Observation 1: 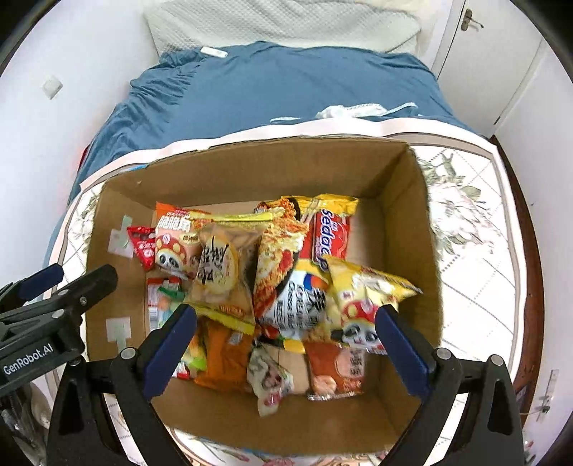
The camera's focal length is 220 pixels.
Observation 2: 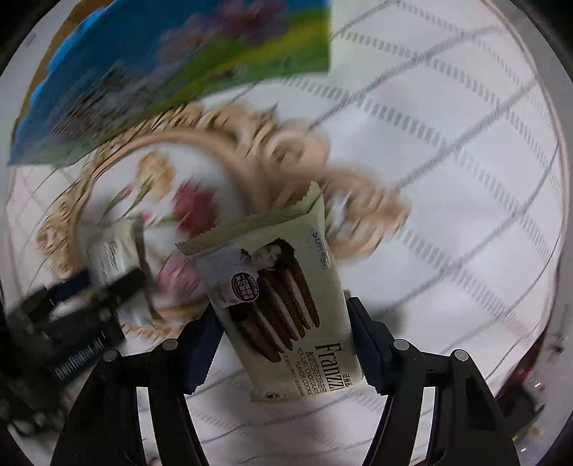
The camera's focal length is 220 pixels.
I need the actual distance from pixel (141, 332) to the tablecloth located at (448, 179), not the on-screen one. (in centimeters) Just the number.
30

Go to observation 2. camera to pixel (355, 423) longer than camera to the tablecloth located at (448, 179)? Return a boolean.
true

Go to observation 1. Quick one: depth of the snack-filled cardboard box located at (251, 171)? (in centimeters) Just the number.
24

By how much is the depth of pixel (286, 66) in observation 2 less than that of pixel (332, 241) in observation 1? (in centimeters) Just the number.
13

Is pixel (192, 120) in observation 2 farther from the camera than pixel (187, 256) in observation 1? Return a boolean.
false

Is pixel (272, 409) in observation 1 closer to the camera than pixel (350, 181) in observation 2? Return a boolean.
false

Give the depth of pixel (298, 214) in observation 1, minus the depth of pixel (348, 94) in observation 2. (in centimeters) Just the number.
15

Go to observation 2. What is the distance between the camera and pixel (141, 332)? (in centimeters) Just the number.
18

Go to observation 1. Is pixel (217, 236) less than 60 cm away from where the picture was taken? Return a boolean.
true

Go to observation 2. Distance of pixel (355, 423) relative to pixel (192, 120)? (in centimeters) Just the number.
30

